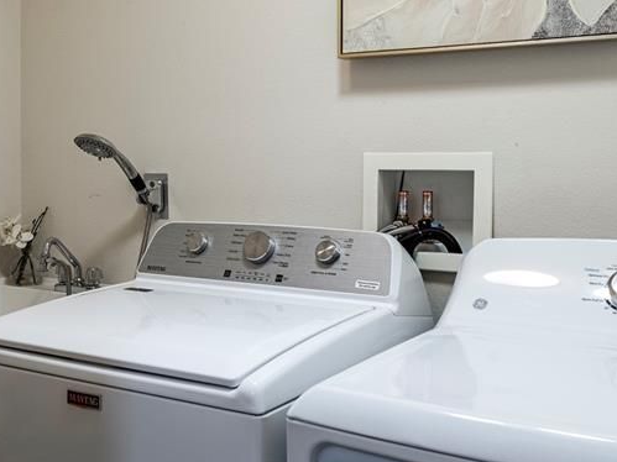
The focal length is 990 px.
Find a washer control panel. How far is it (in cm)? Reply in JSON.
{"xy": [272, 256], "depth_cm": 207.5}
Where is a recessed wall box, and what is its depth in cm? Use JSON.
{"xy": [446, 187], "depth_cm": 215.2}
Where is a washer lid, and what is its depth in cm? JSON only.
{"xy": [170, 330], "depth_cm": 173.9}
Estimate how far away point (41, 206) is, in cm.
278.2
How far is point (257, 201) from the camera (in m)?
2.374
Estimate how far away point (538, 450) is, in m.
1.246
